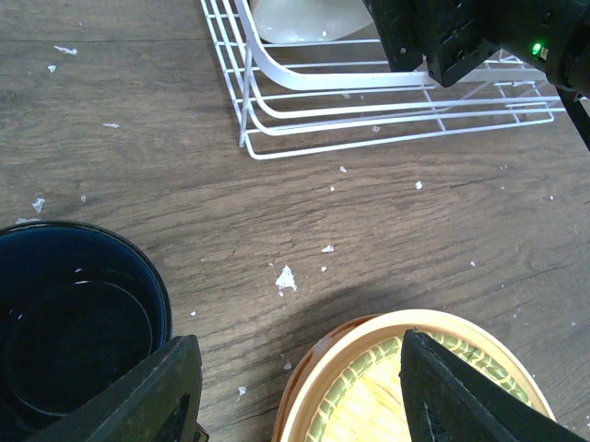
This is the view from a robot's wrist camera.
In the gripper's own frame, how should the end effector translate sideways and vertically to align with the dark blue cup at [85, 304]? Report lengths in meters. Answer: The gripper should go 0.124 m left and 0.057 m down.
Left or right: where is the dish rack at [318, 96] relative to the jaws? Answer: Right, that's it.
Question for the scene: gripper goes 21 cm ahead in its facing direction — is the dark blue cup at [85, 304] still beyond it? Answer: Nope
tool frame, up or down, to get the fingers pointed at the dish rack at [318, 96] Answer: In the gripper's frame, pointing straight at the dish rack at [318, 96] requires the gripper to move up.
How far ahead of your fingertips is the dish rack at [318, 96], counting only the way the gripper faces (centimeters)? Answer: Approx. 27.9 cm.
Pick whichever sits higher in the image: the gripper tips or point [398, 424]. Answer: The gripper tips are higher in the image.
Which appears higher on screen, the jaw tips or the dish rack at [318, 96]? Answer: The dish rack at [318, 96] is higher in the photo.
